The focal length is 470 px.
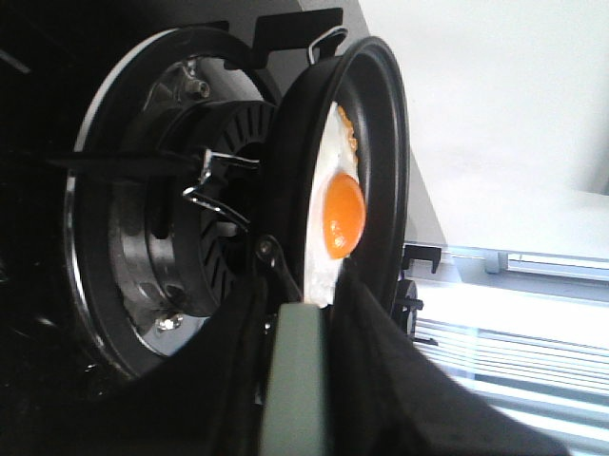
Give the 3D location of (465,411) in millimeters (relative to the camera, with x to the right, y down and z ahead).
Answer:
(22, 28, 65)

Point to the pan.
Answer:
[381, 142]

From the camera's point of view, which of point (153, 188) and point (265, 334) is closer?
point (265, 334)

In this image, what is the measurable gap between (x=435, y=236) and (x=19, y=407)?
0.985 metres

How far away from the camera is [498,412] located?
6.6 centimetres

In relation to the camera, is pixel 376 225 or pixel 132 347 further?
pixel 376 225

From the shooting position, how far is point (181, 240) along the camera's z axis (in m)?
0.194

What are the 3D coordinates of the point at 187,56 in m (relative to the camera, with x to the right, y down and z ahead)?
(-0.055, -0.071, 0.220)

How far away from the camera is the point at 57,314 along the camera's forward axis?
179mm

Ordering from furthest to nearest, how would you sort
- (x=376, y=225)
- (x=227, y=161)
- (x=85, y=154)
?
(x=376, y=225), (x=227, y=161), (x=85, y=154)

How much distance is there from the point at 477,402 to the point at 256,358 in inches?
1.61

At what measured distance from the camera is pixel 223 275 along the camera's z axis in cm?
21.8

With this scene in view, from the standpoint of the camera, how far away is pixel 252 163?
228 mm

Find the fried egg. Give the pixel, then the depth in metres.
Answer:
(338, 203), 0.229 metres

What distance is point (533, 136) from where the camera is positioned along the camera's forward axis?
24.75 inches

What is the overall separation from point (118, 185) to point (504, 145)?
60.6cm

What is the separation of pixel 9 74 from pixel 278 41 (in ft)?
0.450

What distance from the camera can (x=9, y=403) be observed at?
16.4 cm

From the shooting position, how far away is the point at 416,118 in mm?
646
